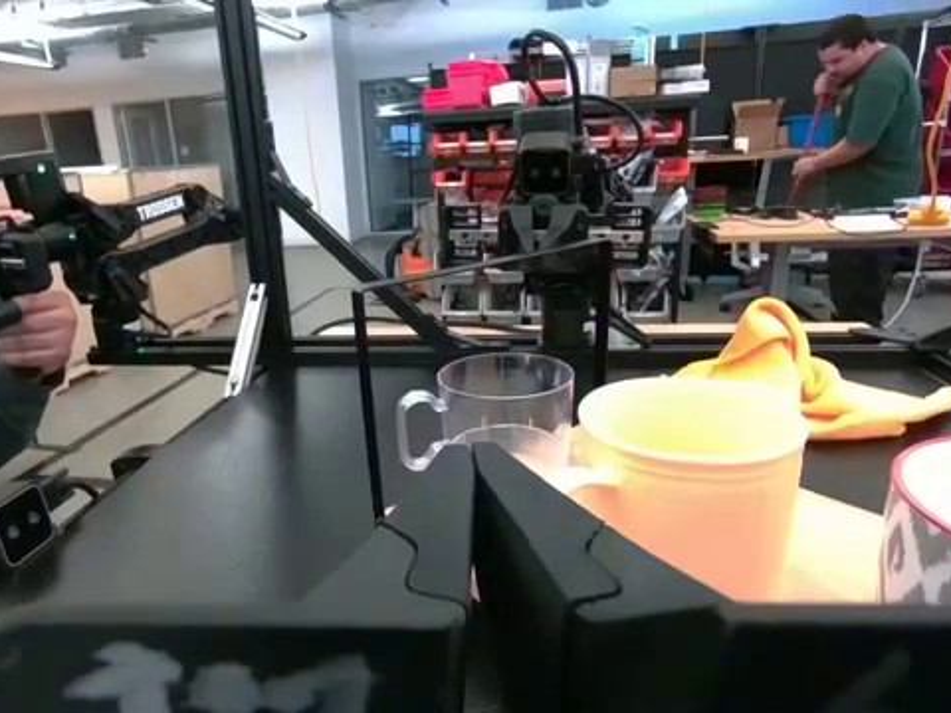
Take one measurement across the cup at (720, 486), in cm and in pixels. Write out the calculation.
True size ≈ 7.7 cm
Endpoints: (589, 464), (794, 499)
Size in the image = √((794 - 589)² + (499 - 464)²) = 208 px
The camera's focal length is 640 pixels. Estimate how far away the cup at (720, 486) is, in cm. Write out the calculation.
Distance from the camera = focal length × true size / size in the image = 640 × 7.7 / 208 = 23.7 cm
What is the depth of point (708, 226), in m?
2.464
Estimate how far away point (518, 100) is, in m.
2.143
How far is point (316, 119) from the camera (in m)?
4.734
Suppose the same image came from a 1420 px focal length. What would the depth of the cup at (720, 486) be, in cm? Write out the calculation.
Distance from the camera = focal length × true size / size in the image = 1420 × 7.7 / 208 = 52.6 cm
